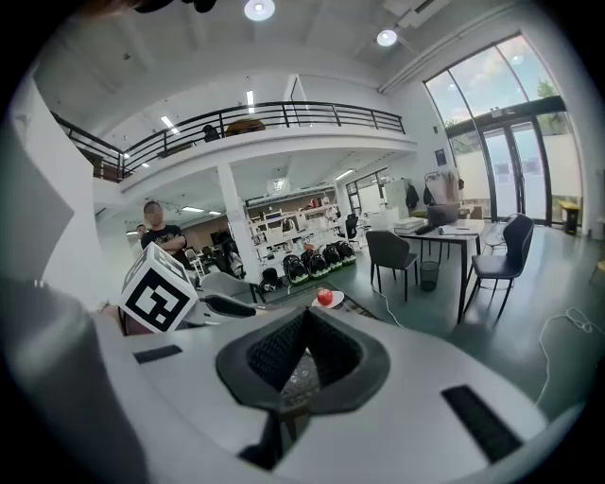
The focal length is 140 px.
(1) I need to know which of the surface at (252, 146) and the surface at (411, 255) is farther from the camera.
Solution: The surface at (252, 146)
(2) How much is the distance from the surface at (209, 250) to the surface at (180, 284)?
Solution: Around 8.21 meters
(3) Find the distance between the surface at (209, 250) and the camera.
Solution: Around 6.63 meters
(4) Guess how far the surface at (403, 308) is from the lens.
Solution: Around 1.20 meters
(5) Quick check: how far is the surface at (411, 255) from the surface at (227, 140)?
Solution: Around 3.29 meters
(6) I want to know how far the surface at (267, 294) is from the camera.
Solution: Around 2.17 meters
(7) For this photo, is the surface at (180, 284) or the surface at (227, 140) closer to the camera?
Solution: The surface at (180, 284)
